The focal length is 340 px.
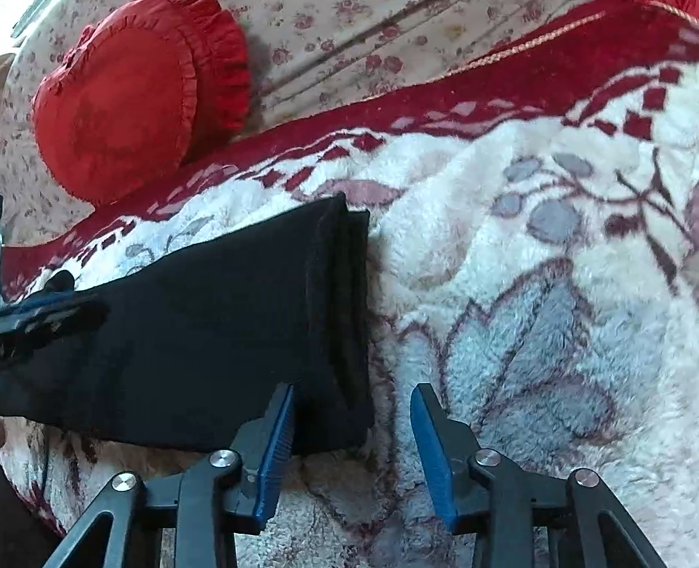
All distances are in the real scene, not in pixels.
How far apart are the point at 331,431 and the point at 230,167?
26.9cm

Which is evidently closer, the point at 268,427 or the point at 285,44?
the point at 268,427

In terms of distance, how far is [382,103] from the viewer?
298 mm

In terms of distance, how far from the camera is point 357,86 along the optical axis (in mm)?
404

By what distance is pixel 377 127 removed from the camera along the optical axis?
10.12 inches

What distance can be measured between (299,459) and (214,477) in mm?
71

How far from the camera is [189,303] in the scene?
15.7 cm

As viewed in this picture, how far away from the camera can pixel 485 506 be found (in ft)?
0.199

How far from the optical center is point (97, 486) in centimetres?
14.6

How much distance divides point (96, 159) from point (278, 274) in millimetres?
462

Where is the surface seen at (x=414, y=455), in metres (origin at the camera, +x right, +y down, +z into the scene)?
(0.026, 0.066, 0.119)

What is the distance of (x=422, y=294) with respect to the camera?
152 millimetres

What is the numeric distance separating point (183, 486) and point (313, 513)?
2.93 inches

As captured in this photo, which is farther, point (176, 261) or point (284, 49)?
point (284, 49)

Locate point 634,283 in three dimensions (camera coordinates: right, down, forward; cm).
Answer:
(12.0, -0.3, 10.7)

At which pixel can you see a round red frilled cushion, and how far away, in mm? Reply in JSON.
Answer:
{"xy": [136, 93], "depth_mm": 329}

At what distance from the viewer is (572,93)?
8.18 inches
